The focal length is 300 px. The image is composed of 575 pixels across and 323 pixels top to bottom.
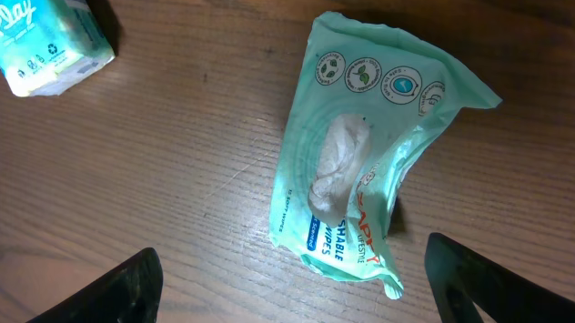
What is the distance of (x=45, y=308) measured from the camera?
23.0cm

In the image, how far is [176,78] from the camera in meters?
0.16

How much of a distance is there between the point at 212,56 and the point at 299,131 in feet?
0.22

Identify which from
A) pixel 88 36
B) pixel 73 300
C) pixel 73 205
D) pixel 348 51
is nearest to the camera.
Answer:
pixel 73 300

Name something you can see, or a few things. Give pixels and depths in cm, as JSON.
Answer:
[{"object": "mint-green wipes pack", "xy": [361, 179], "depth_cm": 11.9}]

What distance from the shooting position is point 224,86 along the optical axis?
158 millimetres

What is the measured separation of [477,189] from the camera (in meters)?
0.14

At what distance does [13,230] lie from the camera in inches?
8.60

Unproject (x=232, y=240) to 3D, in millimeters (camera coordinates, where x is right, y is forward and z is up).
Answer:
(-33, 178, -48)

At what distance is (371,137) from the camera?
4.45 inches

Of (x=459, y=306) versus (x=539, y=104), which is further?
(x=539, y=104)

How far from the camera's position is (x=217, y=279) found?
0.19 metres

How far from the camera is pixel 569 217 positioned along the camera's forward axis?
0.14 meters

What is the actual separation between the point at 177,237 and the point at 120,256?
0.05 meters

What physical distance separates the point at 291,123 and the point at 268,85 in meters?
0.03

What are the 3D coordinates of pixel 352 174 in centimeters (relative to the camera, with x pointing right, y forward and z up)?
(2.6, 11.9, -0.5)

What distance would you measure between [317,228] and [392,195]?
0.136 ft

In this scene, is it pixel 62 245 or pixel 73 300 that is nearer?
pixel 73 300
